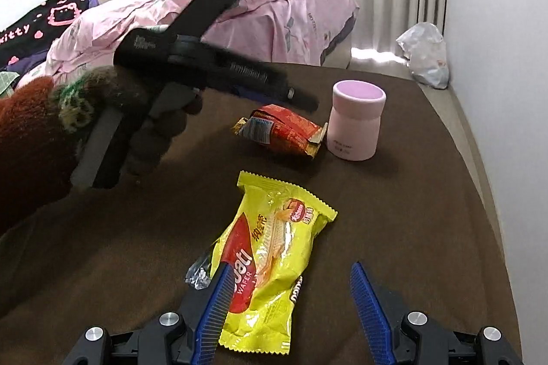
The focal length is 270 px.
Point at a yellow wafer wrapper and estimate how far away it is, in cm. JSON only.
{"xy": [266, 242], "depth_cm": 18.0}
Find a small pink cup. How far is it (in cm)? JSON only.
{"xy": [357, 102], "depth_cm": 21.5}
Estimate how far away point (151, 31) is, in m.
0.135
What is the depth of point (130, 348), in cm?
6.2
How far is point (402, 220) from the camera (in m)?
0.202
